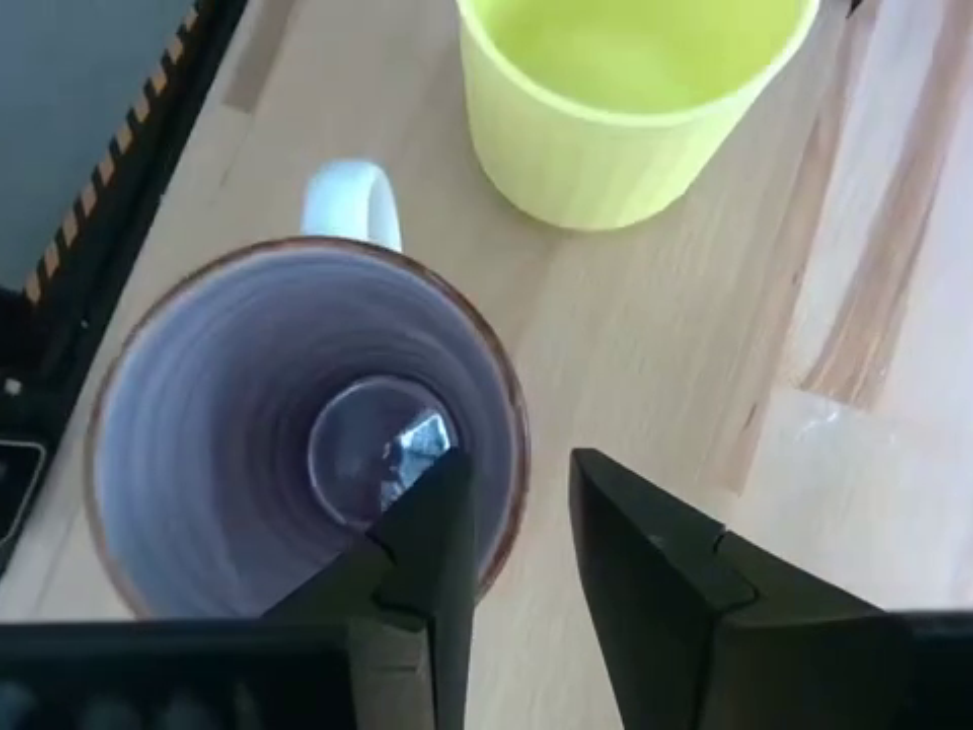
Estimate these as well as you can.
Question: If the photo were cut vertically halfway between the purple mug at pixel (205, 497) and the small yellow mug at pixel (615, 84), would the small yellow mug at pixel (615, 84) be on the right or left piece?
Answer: Right.

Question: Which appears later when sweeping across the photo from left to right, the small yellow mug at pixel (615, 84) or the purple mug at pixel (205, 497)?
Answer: The small yellow mug.

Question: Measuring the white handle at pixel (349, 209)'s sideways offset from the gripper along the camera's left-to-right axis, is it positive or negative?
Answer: Negative.

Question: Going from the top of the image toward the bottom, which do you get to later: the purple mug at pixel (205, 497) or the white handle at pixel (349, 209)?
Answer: The purple mug.

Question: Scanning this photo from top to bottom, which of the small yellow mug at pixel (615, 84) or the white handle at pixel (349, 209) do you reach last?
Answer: The white handle.

